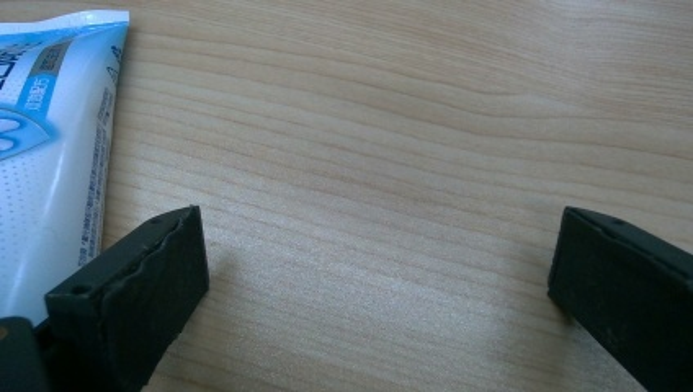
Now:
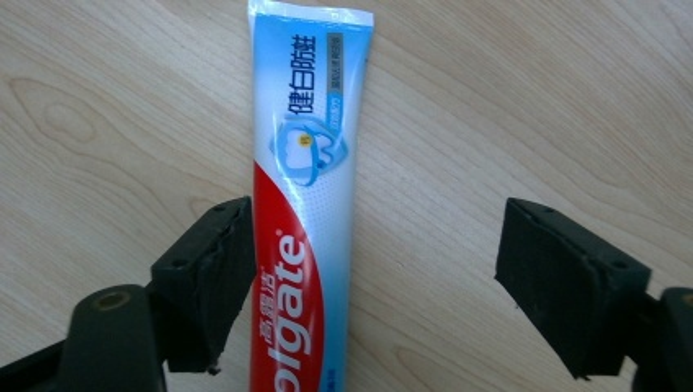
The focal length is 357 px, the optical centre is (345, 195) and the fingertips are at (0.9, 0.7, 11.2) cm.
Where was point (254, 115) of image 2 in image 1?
out of view
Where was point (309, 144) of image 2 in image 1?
out of view
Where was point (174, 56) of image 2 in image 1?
out of view
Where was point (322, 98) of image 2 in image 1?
[19, 82]
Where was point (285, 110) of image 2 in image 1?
out of view
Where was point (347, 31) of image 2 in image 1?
[90, 30]
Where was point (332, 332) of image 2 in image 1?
out of view
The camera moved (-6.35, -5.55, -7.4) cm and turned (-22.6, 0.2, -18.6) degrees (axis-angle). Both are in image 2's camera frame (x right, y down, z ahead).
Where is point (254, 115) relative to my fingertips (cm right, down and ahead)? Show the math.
Same point in image 1: out of view, so can't triangulate
Depth by eye ≈ 14.8 cm
Right of the camera = (x - centre x) · depth / focal length = (254 - 345) · 14.8 / 357 = -3.8 cm
Down from the camera = (y - centre y) · depth / focal length = (115 - 195) · 14.8 / 357 = -3.3 cm
Offset = (right, down, depth) - fingertips = (-3.8, -3.3, 14.8) - (0.9, 0.7, 11.2) = (-4.7, -4.0, 3.6) cm
Is that point where the fingertips would close? no
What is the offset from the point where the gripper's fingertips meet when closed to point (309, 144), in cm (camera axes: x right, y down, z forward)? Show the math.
Same point in image 1: out of view, so can't triangulate
Depth by eye ≈ 14.4 cm
Right of the camera = (x - centre x) · depth / focal length = (309 - 345) · 14.4 / 357 = -1.5 cm
Down from the camera = (y - centre y) · depth / focal length = (144 - 195) · 14.4 / 357 = -2.1 cm
Offset = (right, down, depth) - fingertips = (-1.5, -2.1, 14.4) - (0.9, 0.7, 11.2) = (-2.4, -2.8, 3.2) cm
Is that point where the fingertips would close? no
